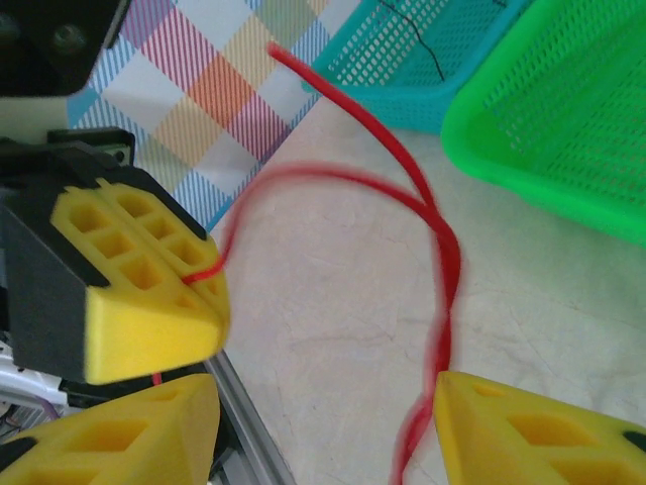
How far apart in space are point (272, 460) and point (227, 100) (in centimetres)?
55.5

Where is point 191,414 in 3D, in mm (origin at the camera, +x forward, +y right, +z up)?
(77, -25, -34)

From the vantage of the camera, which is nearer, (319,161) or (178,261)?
(178,261)

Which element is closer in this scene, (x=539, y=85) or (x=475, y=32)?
(x=539, y=85)

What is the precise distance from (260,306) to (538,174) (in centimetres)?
33.7

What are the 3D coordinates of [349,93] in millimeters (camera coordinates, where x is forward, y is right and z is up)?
(426, 34, 162)

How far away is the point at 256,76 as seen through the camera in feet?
2.26

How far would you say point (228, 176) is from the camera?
730 millimetres

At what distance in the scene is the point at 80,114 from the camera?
1.890 feet

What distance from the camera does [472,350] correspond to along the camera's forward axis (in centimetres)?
31.1

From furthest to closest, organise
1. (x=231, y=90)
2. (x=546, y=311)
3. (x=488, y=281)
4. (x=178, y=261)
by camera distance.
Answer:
(x=231, y=90)
(x=488, y=281)
(x=546, y=311)
(x=178, y=261)

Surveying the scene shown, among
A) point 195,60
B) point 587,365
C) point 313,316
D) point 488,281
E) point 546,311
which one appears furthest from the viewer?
point 195,60

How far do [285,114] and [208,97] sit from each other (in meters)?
0.15

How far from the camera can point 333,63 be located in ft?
1.72

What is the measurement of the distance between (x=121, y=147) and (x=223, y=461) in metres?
0.35

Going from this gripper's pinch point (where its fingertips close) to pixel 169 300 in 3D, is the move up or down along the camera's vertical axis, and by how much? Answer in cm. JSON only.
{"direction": "up", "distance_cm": 1.9}

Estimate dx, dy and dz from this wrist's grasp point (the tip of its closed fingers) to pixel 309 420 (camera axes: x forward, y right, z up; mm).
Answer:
(277, -10, -130)

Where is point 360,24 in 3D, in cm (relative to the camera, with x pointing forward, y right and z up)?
(52.8, 5.7, 29.4)

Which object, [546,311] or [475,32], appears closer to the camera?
[546,311]

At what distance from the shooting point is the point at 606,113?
33.7 cm

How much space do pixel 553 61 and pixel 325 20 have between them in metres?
0.49

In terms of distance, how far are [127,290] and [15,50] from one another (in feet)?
0.24

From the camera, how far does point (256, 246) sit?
577mm

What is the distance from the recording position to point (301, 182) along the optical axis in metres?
0.59

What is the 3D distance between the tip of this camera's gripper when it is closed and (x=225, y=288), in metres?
0.06

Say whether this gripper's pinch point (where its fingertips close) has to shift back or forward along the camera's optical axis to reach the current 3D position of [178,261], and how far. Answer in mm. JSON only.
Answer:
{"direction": "forward", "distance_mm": 34}

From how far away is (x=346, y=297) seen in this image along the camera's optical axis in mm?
420
